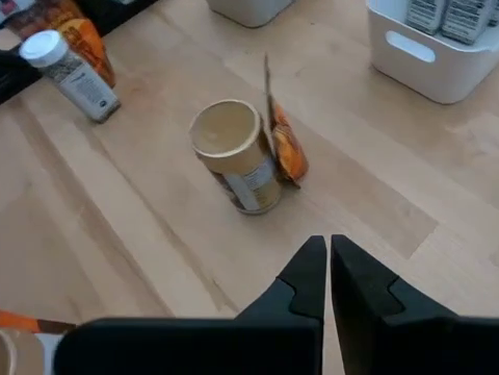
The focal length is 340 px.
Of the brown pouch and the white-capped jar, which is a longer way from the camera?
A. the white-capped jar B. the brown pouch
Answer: A
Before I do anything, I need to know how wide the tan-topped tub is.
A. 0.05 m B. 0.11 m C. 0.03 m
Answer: A
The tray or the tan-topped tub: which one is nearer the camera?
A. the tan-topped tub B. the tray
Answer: A
